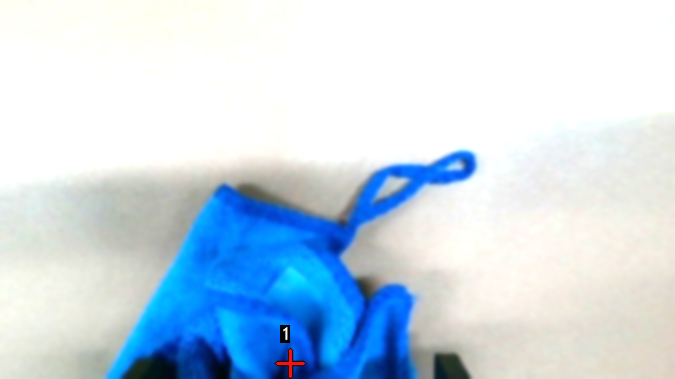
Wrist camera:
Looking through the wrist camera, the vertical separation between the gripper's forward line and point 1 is 1.4cm up.
